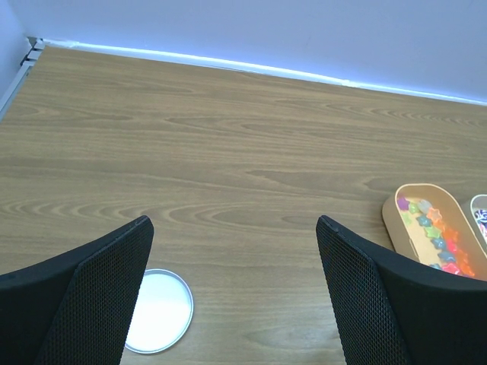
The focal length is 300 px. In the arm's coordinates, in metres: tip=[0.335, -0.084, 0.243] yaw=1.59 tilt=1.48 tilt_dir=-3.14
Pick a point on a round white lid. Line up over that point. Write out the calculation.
Round white lid: pixel (163, 312)
Going straight down, the gripper lands at: (206, 314)
Offset right in the picture ≈ -0.048 m
Offset up in the picture ≈ 0.000 m
Picture right, in the arm's axes = (cos(yaw), sin(yaw)) = (cos(1.59), sin(1.59)) = (-0.019, 1.000)
Picture up, in the arm's axes = (-sin(yaw), cos(yaw)) = (-1.000, -0.019)
Move = offset right × picture right + offset up × picture up = -0.048 × (-0.019, 1.000) + 0.000 × (-1.000, -0.019) = (0.001, -0.048) m
Target = tip + move = (0.335, -0.084) + (0.001, -0.048) = (0.336, -0.132) m
Length of the move = √(0.001² + (-0.048)²) = 0.048 m
Already lined up (within 0.02 m)? 0.048 ≥ 0.02, so no
